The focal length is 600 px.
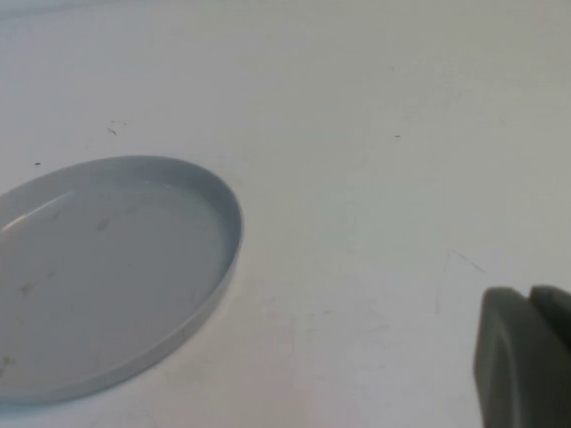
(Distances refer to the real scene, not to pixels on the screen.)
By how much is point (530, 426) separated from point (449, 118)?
40.5 cm

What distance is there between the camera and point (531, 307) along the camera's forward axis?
104mm

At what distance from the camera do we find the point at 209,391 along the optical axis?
28.6cm

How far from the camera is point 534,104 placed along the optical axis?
45.2 centimetres

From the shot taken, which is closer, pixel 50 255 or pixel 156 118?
pixel 50 255

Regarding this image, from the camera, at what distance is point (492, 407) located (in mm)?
110

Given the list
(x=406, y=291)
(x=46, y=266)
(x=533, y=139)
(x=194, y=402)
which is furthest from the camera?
(x=533, y=139)

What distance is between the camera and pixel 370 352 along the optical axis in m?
0.291

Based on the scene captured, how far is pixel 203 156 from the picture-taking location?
454 millimetres

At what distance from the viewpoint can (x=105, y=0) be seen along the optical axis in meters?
0.779

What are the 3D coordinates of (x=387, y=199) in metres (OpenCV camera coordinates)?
(0.065, -0.009, 0.384)

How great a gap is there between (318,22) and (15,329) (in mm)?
442

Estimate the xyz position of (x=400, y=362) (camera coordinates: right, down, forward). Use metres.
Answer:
(0.054, 0.070, 0.284)

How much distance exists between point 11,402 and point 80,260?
0.102m

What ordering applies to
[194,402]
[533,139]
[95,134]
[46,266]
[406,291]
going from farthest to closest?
[95,134]
[533,139]
[46,266]
[406,291]
[194,402]

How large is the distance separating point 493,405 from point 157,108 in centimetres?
46.1

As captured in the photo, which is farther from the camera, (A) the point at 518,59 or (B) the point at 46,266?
(A) the point at 518,59

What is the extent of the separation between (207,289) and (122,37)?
43.6 centimetres

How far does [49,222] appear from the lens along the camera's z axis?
0.404 m

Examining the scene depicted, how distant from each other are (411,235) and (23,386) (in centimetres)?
22.1

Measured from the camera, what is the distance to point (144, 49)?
642 mm

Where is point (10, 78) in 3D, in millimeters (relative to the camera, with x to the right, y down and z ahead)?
(-277, -136, 623)

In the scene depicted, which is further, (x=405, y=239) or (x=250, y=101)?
(x=250, y=101)
